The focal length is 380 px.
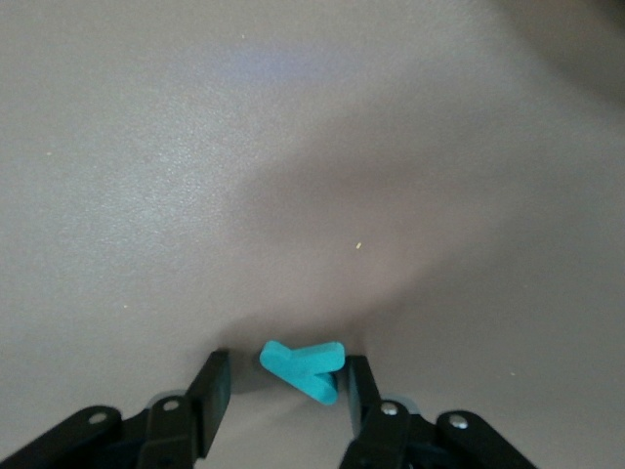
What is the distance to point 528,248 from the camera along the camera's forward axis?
0.467 feet

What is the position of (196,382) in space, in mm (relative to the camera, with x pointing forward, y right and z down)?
(132, -41, 51)

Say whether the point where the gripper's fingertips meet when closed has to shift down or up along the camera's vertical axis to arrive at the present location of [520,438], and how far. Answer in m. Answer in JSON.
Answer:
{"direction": "down", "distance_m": 0.025}

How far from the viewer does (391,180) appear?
140 mm

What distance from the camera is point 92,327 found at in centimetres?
15.6

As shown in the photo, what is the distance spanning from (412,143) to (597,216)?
7.4 cm

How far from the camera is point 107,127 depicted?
0.141m

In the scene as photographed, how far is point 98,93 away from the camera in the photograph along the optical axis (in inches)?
5.47

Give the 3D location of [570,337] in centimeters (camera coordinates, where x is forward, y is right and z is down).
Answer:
(14.8, 10.1, 4.0)

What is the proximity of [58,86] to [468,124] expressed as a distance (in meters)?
0.152

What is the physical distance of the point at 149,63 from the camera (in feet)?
0.447

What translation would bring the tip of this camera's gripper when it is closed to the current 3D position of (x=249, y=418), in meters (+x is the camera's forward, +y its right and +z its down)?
(-0.004, -0.017, 0.018)

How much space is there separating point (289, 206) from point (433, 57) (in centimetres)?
7.4

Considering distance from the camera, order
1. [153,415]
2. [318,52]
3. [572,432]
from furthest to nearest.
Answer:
[572,432] > [318,52] > [153,415]

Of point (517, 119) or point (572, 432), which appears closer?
point (517, 119)

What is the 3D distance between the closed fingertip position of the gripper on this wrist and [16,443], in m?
0.126

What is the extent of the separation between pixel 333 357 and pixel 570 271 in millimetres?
97

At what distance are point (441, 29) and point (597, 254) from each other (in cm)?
10.1

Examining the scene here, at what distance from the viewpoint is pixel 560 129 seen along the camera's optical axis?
0.440 ft

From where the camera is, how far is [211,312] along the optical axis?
0.152 metres

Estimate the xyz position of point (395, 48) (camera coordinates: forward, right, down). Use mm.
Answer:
(132, 28, -66)

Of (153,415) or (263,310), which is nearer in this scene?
(153,415)

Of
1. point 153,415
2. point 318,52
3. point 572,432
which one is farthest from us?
point 572,432

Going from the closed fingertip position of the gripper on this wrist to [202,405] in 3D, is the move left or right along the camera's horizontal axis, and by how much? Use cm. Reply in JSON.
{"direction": "left", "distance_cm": 2.6}

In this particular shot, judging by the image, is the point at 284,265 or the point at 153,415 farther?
the point at 284,265

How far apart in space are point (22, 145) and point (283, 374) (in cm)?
13.4

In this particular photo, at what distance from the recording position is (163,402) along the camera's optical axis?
0.379ft
